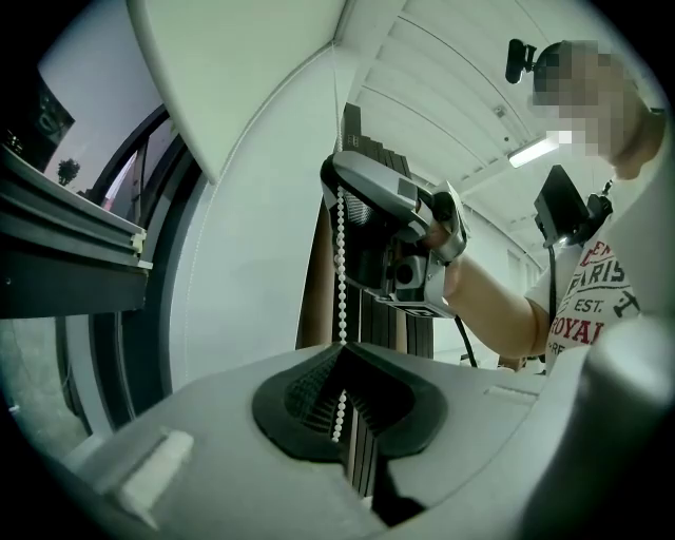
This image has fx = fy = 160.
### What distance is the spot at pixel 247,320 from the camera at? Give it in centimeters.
24.5

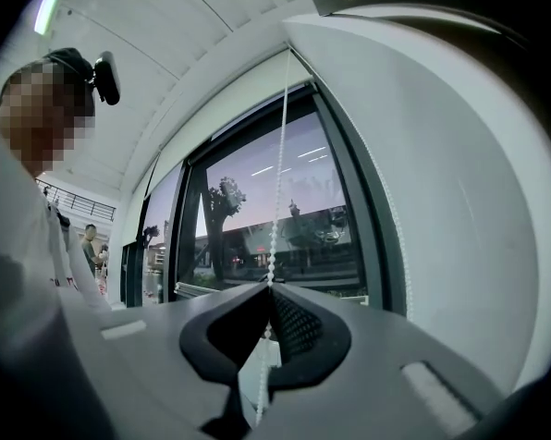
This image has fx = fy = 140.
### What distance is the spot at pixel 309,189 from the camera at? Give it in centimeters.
40.1

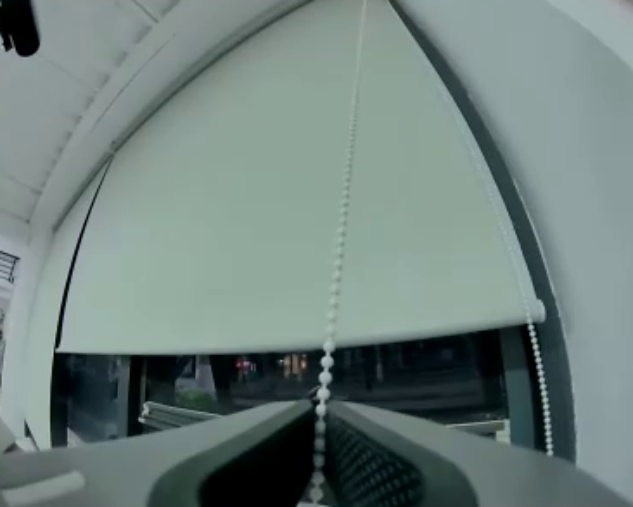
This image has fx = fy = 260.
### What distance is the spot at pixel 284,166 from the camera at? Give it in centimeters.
46.5

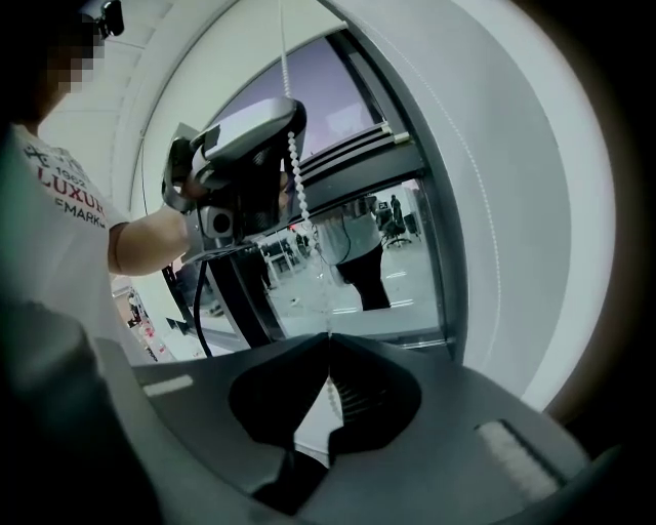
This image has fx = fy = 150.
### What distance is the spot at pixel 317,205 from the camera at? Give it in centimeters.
39.7

